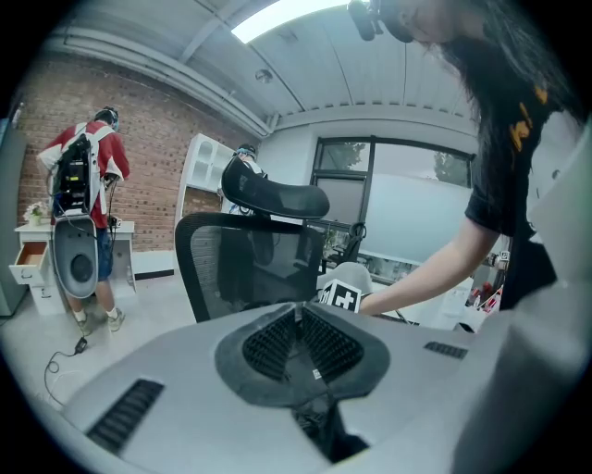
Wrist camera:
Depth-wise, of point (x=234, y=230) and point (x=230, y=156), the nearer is point (x=234, y=230).
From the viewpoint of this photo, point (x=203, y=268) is 0.32 metres away.
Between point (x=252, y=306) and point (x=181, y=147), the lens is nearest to point (x=252, y=306).
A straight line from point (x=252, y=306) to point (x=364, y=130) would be 2.49 metres long.
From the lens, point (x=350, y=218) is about 2.02 metres away.
